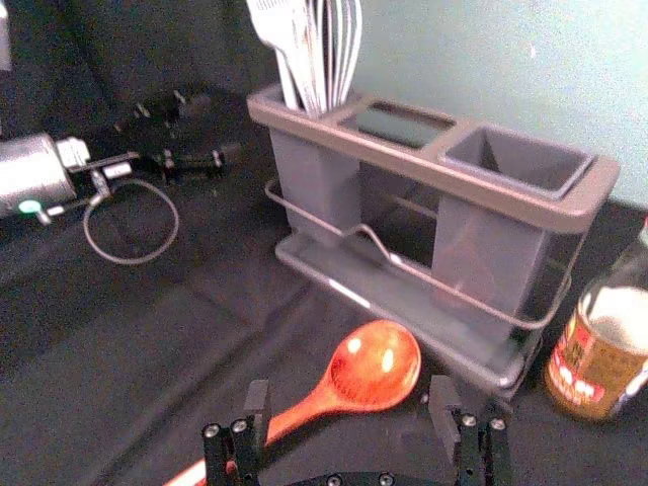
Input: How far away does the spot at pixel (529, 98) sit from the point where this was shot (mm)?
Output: 701
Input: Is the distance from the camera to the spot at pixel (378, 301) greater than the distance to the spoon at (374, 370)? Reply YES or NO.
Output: YES
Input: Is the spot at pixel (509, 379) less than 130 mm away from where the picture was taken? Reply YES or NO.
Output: NO
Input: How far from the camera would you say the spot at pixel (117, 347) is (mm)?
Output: 343
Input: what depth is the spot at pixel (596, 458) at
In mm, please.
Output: 248
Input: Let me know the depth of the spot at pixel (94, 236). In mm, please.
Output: 458
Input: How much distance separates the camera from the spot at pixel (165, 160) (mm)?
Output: 356
